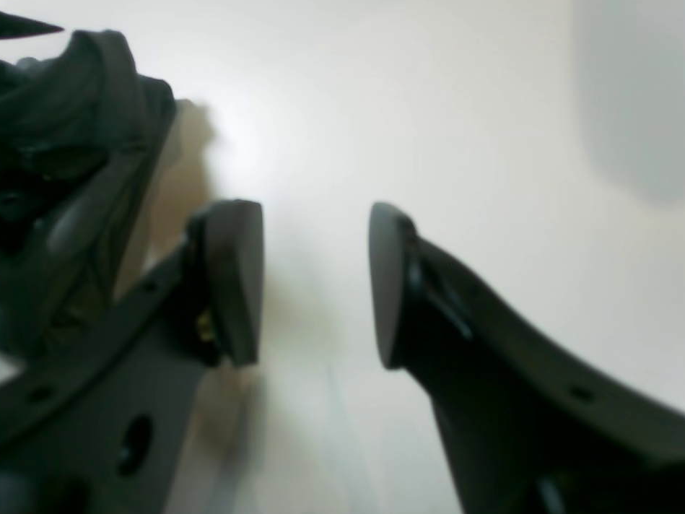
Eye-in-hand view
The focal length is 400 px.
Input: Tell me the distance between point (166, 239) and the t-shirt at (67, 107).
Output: 3.8 in
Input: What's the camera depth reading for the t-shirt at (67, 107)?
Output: 8.9 in
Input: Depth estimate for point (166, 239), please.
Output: 10.3 in
